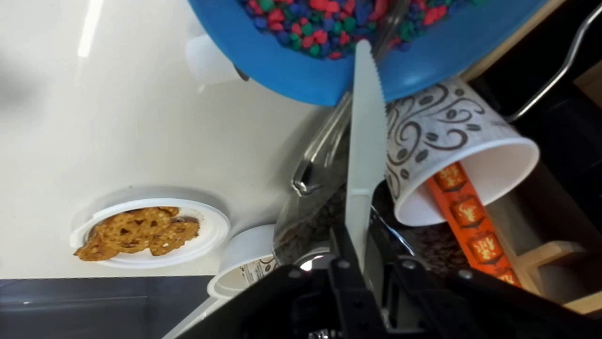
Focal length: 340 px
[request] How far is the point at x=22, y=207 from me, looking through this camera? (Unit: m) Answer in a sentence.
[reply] Along the camera's viewing axis, the point at x=22, y=207 is 0.313 metres out.
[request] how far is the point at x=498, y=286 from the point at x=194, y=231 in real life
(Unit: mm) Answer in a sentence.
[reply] Taking depth into account, the point at x=194, y=231 and the point at x=498, y=286 are 358 millimetres apart.
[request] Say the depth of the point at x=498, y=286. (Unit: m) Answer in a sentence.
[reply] The distance between the lens and the point at x=498, y=286 is 0.086 metres.
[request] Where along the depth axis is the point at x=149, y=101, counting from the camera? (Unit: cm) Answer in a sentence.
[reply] Measured from the camera, the point at x=149, y=101 is 26.0 centimetres away.
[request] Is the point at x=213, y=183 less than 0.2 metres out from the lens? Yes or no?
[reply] no
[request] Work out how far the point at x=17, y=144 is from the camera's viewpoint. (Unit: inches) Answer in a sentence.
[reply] Seen from the camera, the point at x=17, y=144 lies at a depth of 10.3 inches.
